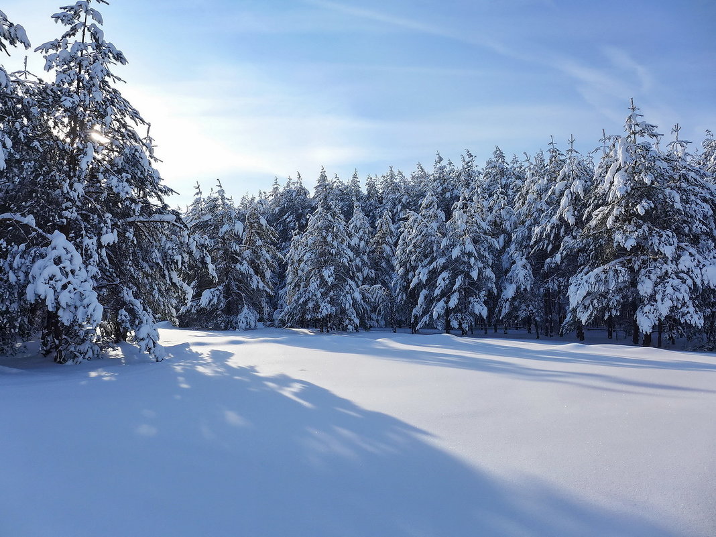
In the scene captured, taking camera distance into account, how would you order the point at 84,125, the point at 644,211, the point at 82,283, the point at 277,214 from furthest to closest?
the point at 277,214 → the point at 644,211 → the point at 84,125 → the point at 82,283

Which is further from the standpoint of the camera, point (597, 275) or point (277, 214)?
point (277, 214)

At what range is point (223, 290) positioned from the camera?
23.6m

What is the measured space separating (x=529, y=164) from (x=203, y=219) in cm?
2620

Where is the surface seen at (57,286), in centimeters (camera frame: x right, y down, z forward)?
(-540, 33, 709)

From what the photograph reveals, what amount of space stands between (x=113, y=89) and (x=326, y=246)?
14.3 meters

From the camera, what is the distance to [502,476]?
291 centimetres

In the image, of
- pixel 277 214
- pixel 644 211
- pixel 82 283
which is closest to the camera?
pixel 82 283

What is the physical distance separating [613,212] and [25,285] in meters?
19.1

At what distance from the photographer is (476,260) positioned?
2341cm

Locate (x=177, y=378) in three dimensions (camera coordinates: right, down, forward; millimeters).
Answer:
(-2962, 1803, 6457)

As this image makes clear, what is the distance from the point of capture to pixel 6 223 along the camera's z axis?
8.08m

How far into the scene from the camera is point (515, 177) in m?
38.8

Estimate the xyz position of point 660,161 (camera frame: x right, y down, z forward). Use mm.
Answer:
(12449, -4421, 16234)

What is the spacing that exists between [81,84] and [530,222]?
77.2 feet

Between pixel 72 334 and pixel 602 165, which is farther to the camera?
pixel 602 165

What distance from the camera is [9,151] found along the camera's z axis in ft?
25.0

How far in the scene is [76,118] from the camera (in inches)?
351

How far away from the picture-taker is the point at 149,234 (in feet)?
33.8

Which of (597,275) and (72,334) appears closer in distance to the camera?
(72,334)

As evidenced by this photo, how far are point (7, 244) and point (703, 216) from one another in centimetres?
2292

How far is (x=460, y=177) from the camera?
135 feet

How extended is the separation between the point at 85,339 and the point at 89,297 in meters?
1.59
